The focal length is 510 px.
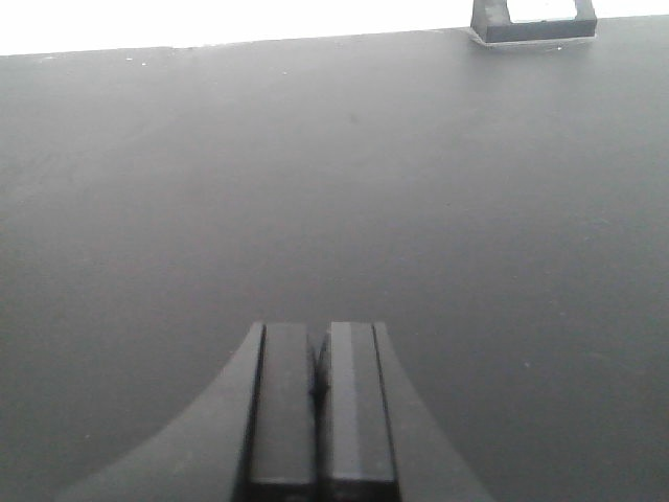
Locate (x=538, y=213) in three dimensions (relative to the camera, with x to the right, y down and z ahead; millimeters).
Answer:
(162, -10, 388)

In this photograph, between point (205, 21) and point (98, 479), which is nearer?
point (98, 479)

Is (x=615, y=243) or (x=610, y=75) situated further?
(x=610, y=75)

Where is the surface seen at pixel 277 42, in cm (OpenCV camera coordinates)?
(-6.9, -28.9, 80.8)

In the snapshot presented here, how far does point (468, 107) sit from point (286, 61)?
296mm

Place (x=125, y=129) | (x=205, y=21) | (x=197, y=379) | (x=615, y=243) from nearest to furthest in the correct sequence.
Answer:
(x=197, y=379) → (x=615, y=243) → (x=125, y=129) → (x=205, y=21)

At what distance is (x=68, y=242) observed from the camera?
395 millimetres

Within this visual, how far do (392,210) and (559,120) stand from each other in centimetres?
23.5

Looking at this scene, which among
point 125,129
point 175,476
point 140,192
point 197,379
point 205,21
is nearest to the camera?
point 175,476

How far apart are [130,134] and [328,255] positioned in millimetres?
313

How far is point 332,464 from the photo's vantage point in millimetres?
74

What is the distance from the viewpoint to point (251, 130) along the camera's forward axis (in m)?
0.555

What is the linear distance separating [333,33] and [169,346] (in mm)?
652

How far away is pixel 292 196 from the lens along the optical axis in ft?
1.421

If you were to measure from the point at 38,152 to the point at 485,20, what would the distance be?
0.619 meters

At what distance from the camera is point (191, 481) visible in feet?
0.212

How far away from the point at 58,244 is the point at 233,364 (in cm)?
34.8

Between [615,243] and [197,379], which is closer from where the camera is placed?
[197,379]

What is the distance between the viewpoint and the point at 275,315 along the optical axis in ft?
1.036

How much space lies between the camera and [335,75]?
2.226 ft

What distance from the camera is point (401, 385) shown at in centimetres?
9.2

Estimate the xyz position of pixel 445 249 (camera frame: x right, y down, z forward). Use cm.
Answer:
(8.6, 1.5, 35.9)

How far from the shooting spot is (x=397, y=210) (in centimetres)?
40.2
